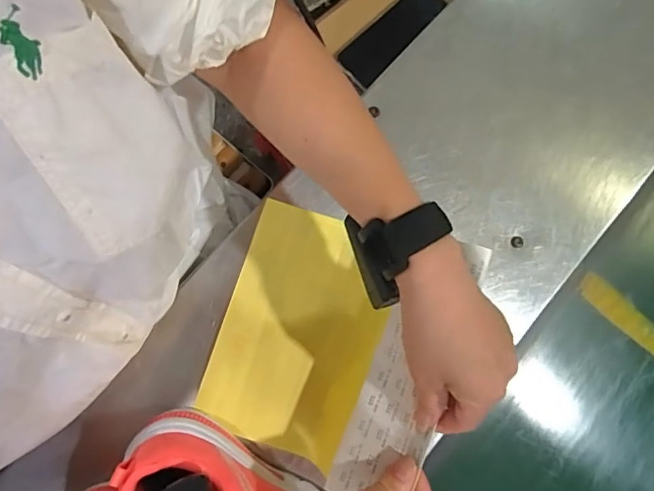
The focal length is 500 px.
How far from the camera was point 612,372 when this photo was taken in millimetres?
499

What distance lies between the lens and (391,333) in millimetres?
388

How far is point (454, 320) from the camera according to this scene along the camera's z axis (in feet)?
0.964

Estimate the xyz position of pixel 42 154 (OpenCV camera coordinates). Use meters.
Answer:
(-0.128, -0.041, 0.222)

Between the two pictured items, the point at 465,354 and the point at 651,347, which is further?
the point at 651,347

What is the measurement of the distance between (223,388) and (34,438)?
0.509 feet

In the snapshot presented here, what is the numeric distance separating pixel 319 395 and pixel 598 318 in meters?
0.292

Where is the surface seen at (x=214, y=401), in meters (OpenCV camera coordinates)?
(-0.099, 0.137, 0.441)

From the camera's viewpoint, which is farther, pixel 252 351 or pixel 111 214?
pixel 252 351

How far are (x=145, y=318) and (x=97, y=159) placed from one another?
0.160m

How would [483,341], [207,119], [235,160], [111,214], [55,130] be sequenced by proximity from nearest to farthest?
1. [55,130]
2. [111,214]
3. [483,341]
4. [207,119]
5. [235,160]

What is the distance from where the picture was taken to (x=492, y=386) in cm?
30.1

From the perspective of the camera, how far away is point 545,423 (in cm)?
49.0

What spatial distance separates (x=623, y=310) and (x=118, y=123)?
49.4cm

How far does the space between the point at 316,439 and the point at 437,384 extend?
161 mm

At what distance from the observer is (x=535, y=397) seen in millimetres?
493

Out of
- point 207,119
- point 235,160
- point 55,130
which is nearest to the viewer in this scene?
point 55,130

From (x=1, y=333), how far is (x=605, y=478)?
525 millimetres

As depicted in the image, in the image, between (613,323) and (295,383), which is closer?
(295,383)

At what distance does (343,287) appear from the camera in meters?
0.452

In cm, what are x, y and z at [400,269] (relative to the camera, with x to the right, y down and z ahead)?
(4.4, 1.5, 29.9)

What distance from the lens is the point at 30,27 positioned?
7.81 inches

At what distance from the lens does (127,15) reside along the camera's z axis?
0.240 metres
